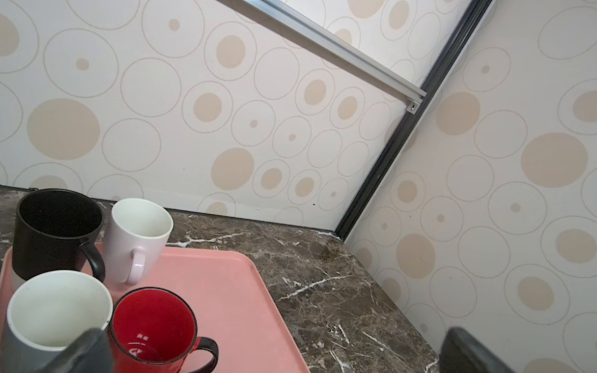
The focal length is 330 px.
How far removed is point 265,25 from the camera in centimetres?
60.4

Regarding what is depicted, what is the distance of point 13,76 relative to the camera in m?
0.451

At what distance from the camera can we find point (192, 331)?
36.3 cm

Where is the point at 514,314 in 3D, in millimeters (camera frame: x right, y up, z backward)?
(429, -237, -720)

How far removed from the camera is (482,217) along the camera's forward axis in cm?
78.2

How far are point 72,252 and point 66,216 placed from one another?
69mm

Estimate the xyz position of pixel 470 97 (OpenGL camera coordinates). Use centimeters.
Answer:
(41.7, 20.8, -82.9)

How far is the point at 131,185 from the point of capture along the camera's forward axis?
63.8cm

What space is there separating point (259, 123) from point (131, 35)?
0.987ft

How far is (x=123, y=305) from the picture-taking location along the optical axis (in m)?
0.344

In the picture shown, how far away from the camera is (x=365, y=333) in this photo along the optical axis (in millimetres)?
669

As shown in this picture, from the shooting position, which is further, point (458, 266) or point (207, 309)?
point (458, 266)

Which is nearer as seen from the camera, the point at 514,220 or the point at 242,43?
the point at 242,43

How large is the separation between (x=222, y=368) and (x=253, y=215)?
43.5 centimetres

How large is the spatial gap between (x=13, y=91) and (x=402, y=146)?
34.33 inches

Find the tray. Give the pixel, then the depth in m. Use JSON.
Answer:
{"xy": [239, 290], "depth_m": 0.575}

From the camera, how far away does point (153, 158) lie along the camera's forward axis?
0.633 meters

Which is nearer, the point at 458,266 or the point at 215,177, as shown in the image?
the point at 215,177
